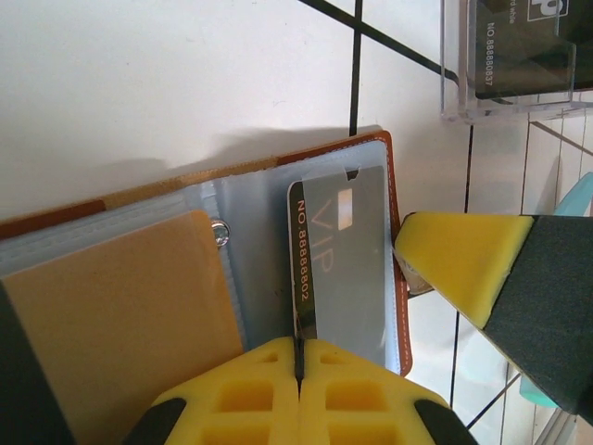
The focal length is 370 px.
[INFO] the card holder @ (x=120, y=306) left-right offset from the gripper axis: left 32 mm
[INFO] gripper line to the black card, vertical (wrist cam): up 71 mm
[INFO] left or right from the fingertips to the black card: right
